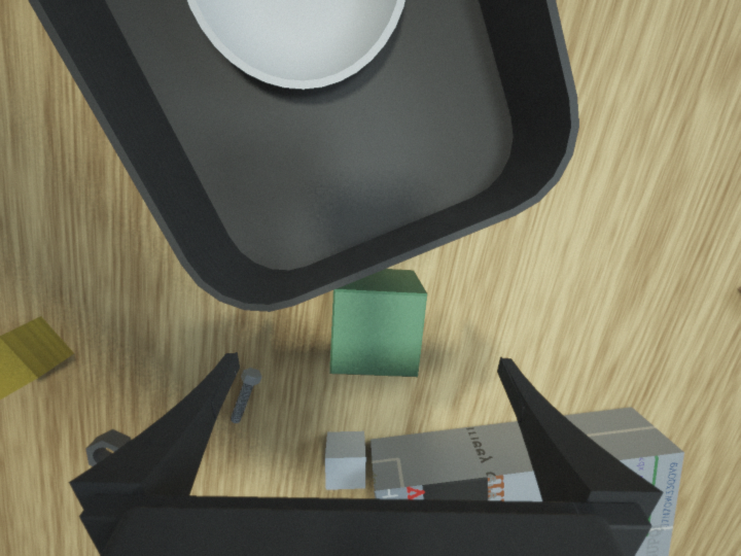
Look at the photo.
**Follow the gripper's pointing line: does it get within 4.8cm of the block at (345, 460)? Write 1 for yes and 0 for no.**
0

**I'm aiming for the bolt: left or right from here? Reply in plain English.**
Looks like left.

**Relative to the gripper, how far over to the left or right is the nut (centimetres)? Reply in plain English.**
Probably 14.9cm left.

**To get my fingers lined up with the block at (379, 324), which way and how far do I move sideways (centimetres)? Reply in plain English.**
Around 0.4cm right.

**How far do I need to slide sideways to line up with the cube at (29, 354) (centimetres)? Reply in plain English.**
Approximately 16.7cm left.

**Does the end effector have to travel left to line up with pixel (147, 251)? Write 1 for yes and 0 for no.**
1

